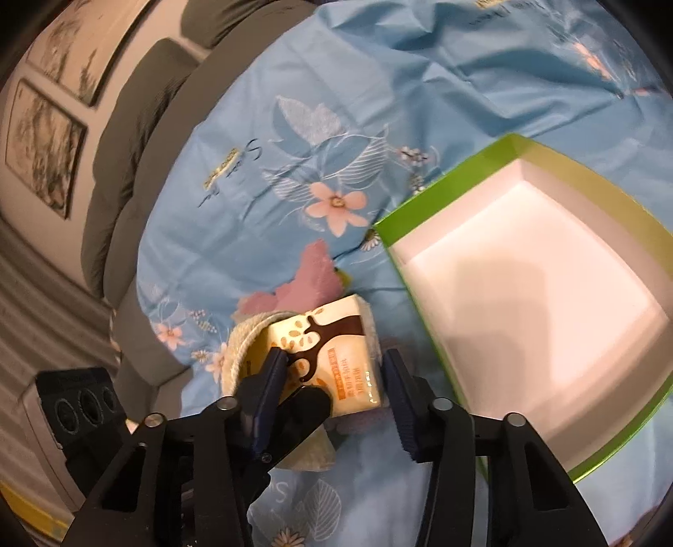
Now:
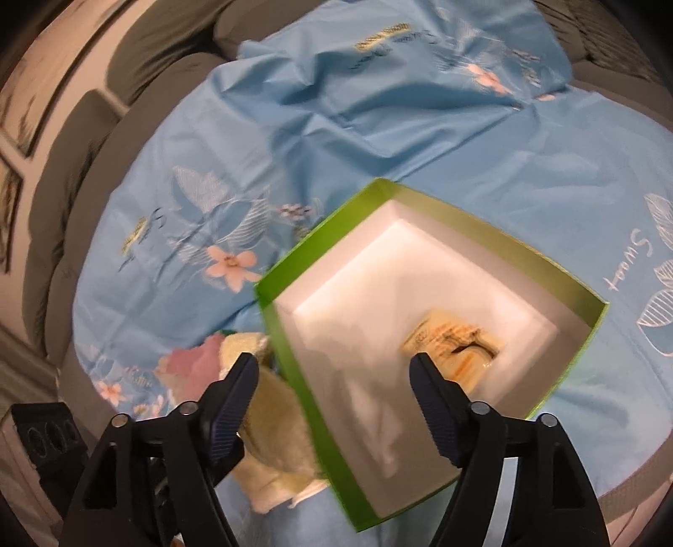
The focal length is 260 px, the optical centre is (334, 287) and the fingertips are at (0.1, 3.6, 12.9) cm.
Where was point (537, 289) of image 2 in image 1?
[659, 274]
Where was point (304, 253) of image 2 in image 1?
[429, 199]
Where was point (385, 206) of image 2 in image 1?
[513, 164]
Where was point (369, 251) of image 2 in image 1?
[493, 208]
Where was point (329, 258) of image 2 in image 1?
[455, 209]
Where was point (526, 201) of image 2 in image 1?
[645, 188]
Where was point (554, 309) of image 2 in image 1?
[668, 298]
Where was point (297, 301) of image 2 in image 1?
[415, 250]
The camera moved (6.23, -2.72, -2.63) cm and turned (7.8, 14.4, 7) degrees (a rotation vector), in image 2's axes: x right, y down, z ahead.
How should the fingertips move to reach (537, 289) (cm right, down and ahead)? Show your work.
Match in image 1: (659, 274)
Lens distortion: too large to triangulate
Estimated depth ~ 15.8 cm
Right of the camera ~ 16.0 cm
Down from the camera ~ 0.1 cm
From the fingertips = (right, down, depth) - fingertips = (16.0, 0.1, 15.8) - (0.1, 3.6, 12.9) = (15.9, -3.5, 2.9) cm
Would the fingertips close on that exact spot? no
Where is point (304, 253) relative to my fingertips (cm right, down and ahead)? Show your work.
Match in image 1: (429, 199)
Lens distortion: too large to triangulate
Estimated depth ~ 30.3 cm
Right of the camera = (x - centre x) * depth / focal length = (304 - 334) * 30.3 / 260 = -3.5 cm
Down from the camera = (y - centre y) * depth / focal length = (253 - 287) * 30.3 / 260 = -4.0 cm
From the fingertips = (right, down, depth) - fingertips = (-3.5, -4.0, 30.3) - (0.1, 3.6, 12.9) = (-3.6, -7.6, 17.4) cm
Would the fingertips close on that exact spot? no
